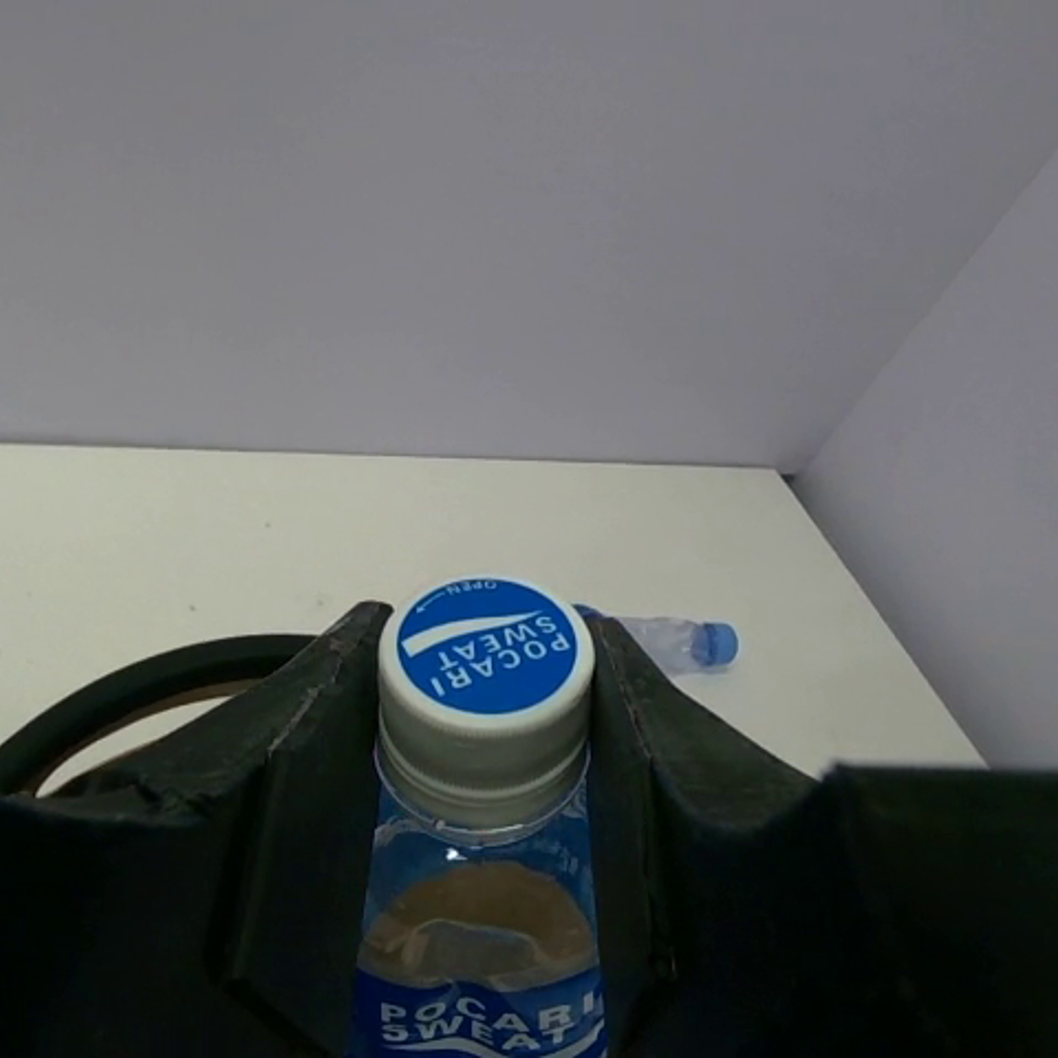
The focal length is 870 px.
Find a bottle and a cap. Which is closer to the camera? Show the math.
Bottle: at (479, 953), depth ≈ 13.6 cm
Cap: at (483, 655), depth ≈ 11.5 cm
Comparison: 11.5 < 13.6
Answer: cap
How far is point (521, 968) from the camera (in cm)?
13.7
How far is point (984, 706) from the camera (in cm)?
76.5
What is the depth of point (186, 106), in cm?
46.1
